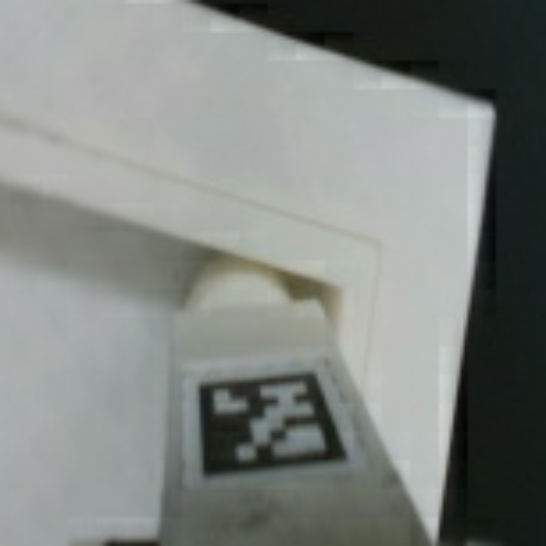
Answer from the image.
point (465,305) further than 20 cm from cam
no
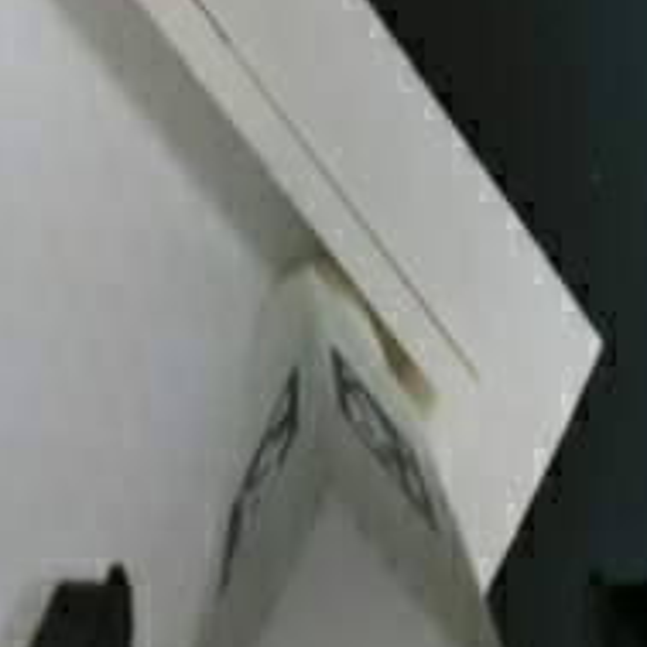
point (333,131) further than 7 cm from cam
yes
